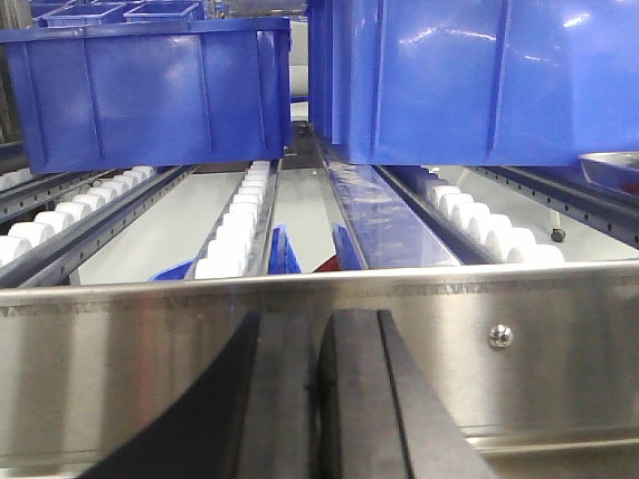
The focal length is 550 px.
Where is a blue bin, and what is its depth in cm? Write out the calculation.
Position in the image: (153, 94)
Opposite edges: (17, 102), (288, 86)
Size in pixels = √((288 − 17)² + (102 − 86)²) = 271 px
Actual size ≈ 32.5 cm
Depth = focal length × actual size ÷ size in pixels = 550 × 32.5 ÷ 271 = 66.0 cm
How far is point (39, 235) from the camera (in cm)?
38.7
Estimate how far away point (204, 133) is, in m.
0.687
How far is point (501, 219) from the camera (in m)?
0.367
